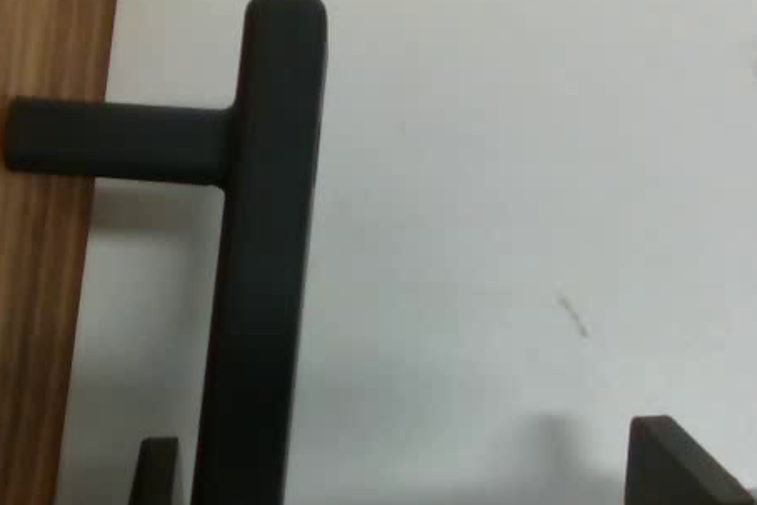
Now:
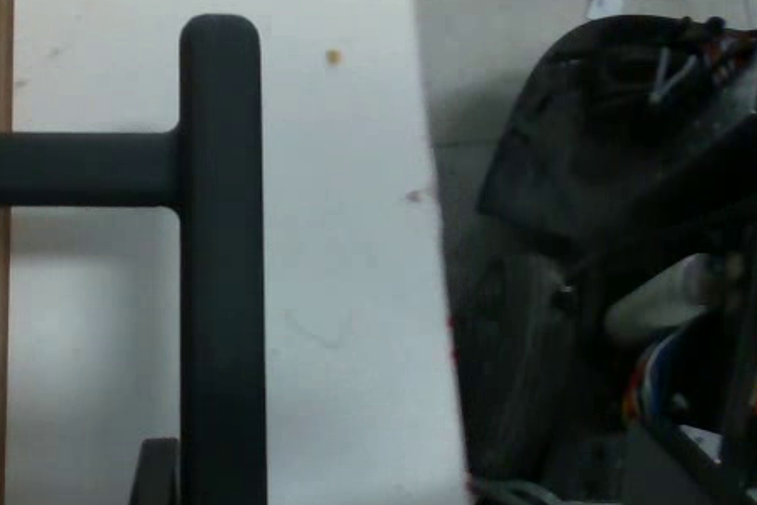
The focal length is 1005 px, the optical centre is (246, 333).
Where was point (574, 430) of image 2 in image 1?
out of view
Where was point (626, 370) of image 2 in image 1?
out of view
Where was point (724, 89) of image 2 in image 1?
out of view
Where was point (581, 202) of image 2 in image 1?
out of view
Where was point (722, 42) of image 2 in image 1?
out of view
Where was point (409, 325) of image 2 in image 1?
out of view
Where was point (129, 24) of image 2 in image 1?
out of view
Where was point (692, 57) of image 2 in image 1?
out of view
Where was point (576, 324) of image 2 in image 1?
out of view
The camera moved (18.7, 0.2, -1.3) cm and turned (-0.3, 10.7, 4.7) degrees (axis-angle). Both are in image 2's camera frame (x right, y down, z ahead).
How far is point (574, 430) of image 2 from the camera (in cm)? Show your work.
Match in image 1: out of view, so can't triangulate
Depth by eye: about 64.5 cm
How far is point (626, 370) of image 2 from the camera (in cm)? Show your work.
Match in image 1: out of view, so can't triangulate
Depth by eye: about 64.6 cm
